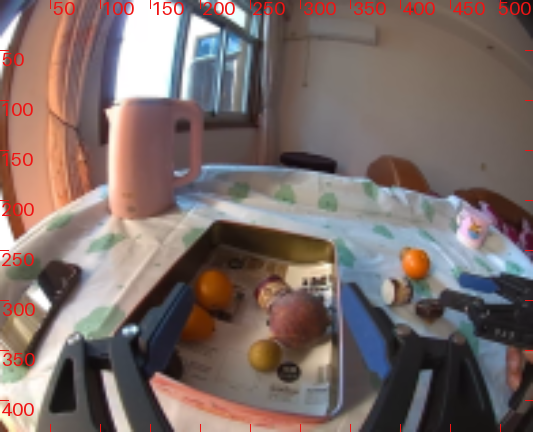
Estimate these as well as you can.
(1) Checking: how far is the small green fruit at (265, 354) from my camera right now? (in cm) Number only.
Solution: 13.4
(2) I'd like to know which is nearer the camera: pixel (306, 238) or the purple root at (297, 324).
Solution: purple root at (297, 324)
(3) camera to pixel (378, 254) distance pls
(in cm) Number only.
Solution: 31.1
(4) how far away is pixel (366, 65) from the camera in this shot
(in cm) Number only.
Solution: 188.6
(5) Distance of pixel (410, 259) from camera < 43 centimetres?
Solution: Yes
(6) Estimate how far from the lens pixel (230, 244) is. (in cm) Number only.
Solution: 28.2
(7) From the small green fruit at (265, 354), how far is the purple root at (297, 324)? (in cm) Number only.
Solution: 3.3
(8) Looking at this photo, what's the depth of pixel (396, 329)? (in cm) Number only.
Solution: 6.5
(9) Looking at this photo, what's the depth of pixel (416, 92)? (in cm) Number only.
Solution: 177.1
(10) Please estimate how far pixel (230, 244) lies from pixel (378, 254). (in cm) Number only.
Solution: 23.1
